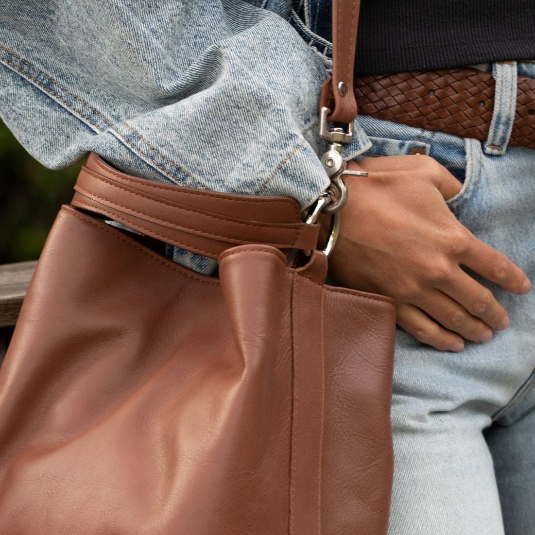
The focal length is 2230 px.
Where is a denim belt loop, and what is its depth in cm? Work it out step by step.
Location: (503, 107)
Endpoints: (496, 154), (509, 60)
Apparent size = √((509 - 496)² + (154 - 60)²) = 95 px
Actual size ≈ 5.6 cm
Depth = focal length · actual size / apparent size = 2230 · 5.6 / 95 = 131.5 cm
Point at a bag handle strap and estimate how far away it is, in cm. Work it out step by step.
Location: (192, 214)
Endpoints: (76, 190), (318, 238)
Apparent size = √((318 - 76)² + (238 - 190)²) = 247 px
Actual size ≈ 14.3 cm
Depth = focal length · actual size / apparent size = 2230 · 14.3 / 247 = 129.1 cm
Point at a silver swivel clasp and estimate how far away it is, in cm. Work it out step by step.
Location: (336, 177)
Endpoints: (326, 256), (328, 108)
Apparent size = √((328 - 326)² + (256 - 108)²) = 148 px
Actual size ≈ 8.6 cm
Depth = focal length · actual size / apparent size = 2230 · 8.6 / 148 = 129.6 cm
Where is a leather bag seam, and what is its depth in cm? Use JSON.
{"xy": [291, 471], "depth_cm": 127.7}
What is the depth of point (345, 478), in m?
1.282
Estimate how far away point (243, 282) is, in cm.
126.0
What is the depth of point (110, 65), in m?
1.327
